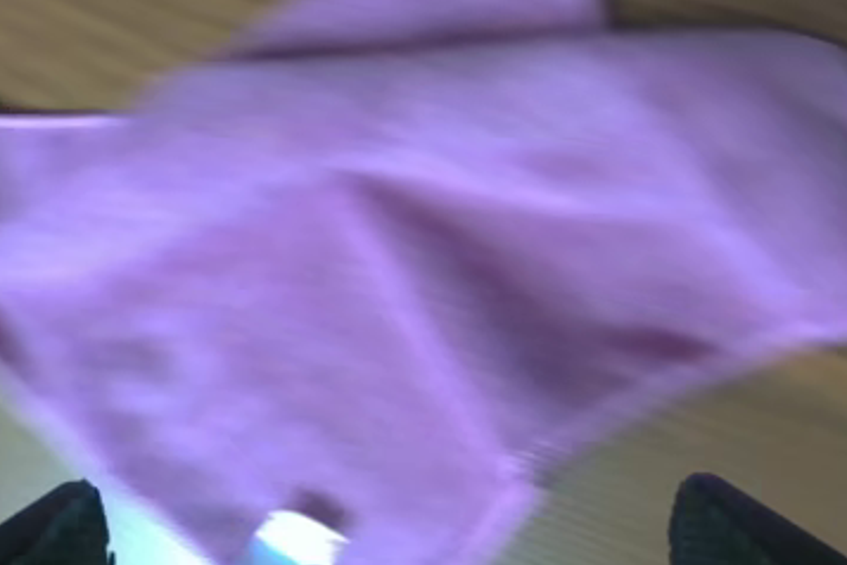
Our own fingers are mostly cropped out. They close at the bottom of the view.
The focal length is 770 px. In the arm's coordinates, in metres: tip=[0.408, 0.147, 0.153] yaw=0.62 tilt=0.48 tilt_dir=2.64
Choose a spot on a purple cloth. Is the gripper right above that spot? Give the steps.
Purple cloth: pixel (468, 217)
Where the gripper would land: (487, 366)
Error right in the image: about -0.007 m
Error up in the image: about 0.049 m
Image right, in the arm's axes = (cos(yaw), sin(yaw)) = (cos(0.62), sin(0.62)) = (0.814, 0.581)
Image up, in the arm's axes = (-sin(yaw), cos(yaw)) = (-0.581, 0.814)
Move = error right * image right + error up * image up = -0.007 * (0.814, 0.581) + 0.049 * (-0.581, 0.814) = (-0.034, 0.036) m
Goal = tip + move = (0.408, 0.147) + (-0.034, 0.036) = (0.374, 0.183) m
Distance to move = sqrt((-0.034)^2 + 0.036^2) = 0.050 m
Lined up (within 0.02 m)? 0.050 >= 0.02, so no
